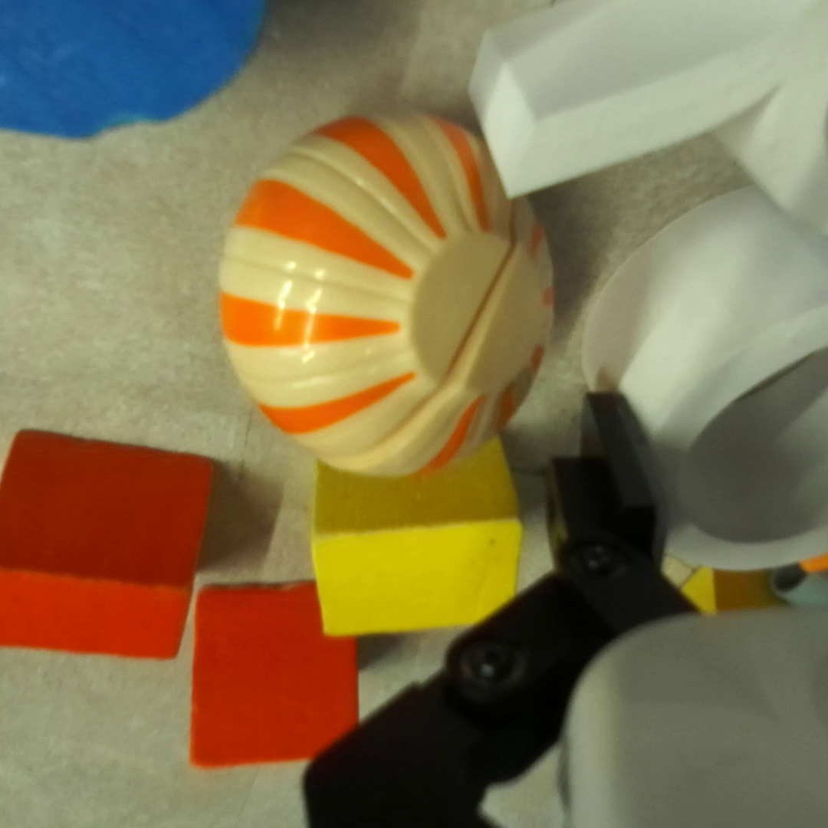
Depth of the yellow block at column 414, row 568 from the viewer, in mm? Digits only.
160

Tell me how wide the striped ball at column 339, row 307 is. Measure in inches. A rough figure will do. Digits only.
2

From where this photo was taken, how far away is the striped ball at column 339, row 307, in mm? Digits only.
108

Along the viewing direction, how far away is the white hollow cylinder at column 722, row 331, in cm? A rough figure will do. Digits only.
13

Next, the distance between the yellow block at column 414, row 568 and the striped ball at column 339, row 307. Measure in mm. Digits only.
68

